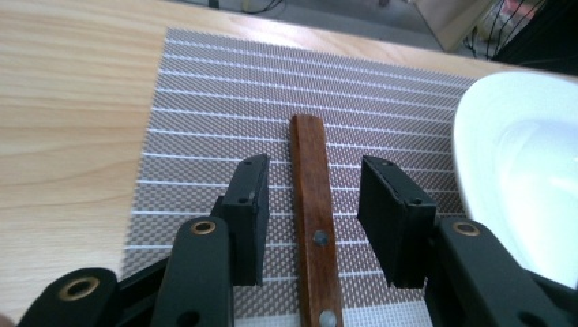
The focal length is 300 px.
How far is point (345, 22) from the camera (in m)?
1.565
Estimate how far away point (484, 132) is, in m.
0.138
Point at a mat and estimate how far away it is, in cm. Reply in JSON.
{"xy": [205, 116], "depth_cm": 14.1}
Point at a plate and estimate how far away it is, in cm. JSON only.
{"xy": [525, 170], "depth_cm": 16.4}
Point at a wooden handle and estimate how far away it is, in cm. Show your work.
Position in the image: (314, 205)
Edge pixels: (294, 222), (332, 219)
Apparent span = √((332 − 294)² + (222 − 219)²) = 38 px
True span ≈ 1.3 cm
Depth = focal length × true span / apparent span = 300 × 1.3 / 38 = 10.3 cm
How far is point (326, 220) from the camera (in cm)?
9.8
